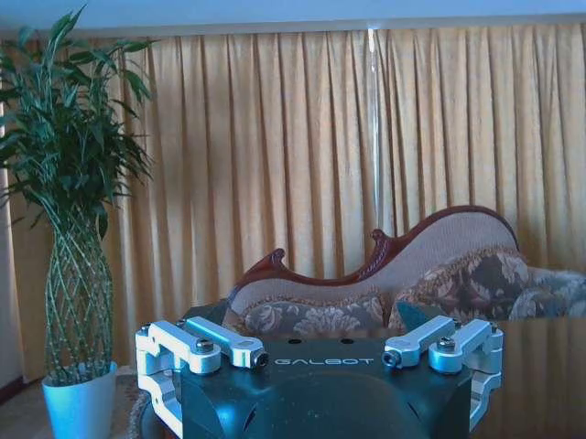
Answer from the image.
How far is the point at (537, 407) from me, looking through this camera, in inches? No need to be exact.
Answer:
roughly 19 inches
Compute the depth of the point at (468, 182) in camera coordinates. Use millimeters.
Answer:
roughly 2609 millimeters
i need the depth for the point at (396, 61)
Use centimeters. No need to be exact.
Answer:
roughly 256 centimeters
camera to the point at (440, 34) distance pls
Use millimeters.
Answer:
roughly 2579 millimeters
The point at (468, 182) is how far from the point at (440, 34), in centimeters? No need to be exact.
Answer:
roughly 109 centimeters
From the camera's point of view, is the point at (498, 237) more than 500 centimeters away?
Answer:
no
